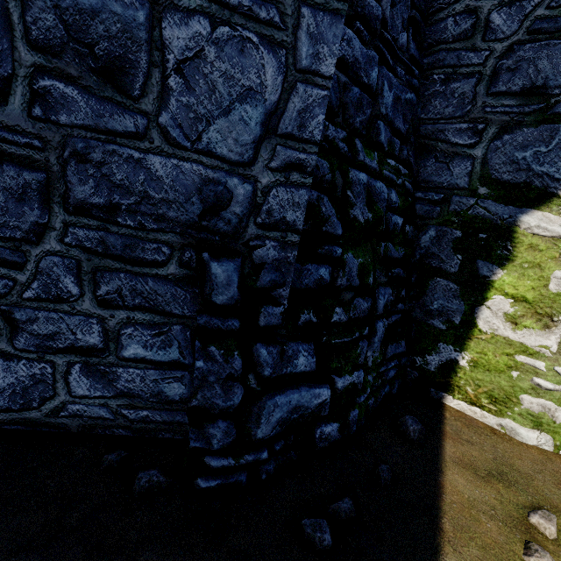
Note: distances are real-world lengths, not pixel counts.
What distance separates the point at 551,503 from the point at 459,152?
12.6 feet

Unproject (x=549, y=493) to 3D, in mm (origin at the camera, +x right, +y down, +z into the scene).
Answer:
(2651, 2106, 2768)

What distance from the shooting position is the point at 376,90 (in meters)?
3.05

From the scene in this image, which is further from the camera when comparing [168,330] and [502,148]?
[502,148]

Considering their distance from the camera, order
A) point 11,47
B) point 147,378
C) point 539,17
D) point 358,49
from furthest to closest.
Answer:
point 539,17 > point 358,49 > point 147,378 > point 11,47

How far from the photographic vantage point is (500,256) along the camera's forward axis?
3387 mm

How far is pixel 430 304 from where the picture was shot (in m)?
3.91

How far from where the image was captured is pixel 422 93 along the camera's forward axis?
3748 mm

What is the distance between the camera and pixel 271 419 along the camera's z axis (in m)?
2.29

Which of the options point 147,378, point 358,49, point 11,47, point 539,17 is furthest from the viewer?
point 539,17

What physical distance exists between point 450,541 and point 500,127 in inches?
163

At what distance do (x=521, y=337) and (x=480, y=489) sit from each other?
176 centimetres

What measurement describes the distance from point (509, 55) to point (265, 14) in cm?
316

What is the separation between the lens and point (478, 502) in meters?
2.53

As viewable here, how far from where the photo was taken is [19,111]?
1752 millimetres

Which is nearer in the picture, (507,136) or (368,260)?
(368,260)

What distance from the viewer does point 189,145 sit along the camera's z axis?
1.91 meters

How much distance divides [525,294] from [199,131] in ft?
12.7

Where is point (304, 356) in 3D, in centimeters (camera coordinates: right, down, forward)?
(21, 66, 245)

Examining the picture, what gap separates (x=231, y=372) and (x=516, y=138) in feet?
13.1

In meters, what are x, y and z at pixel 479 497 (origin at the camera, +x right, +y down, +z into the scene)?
(1.84, 2.00, 2.58)

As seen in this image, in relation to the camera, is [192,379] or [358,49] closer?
[192,379]

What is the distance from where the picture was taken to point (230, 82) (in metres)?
1.83
